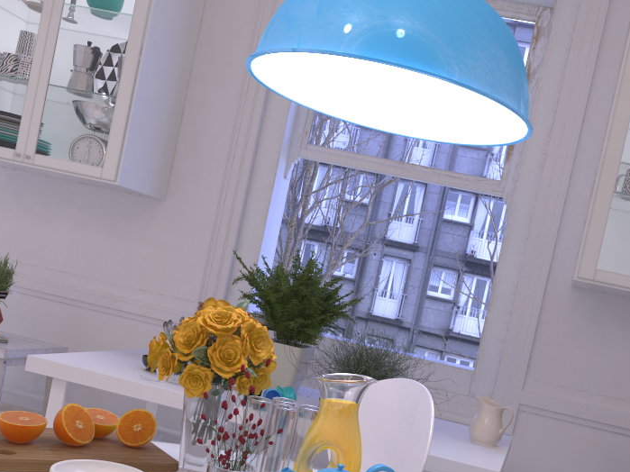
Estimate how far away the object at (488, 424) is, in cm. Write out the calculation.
Edges: (494, 401), (482, 445)
Physical size ≈ 15.5 cm
Size in pixels = √((494 − 482)² + (445 − 401)²) = 46 px
Focal length ≈ 800 px
Depth = focal length × physical size / size in pixels = 800 × 15.5 / 46 = 269.6 cm
